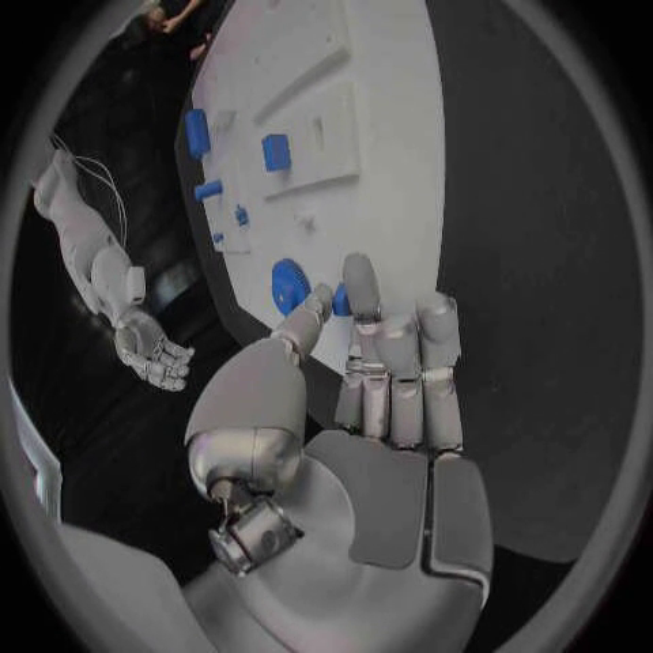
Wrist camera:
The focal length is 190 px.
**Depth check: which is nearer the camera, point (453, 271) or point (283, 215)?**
point (453, 271)

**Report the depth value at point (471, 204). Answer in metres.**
0.069 m

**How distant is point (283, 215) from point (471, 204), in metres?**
0.153 m

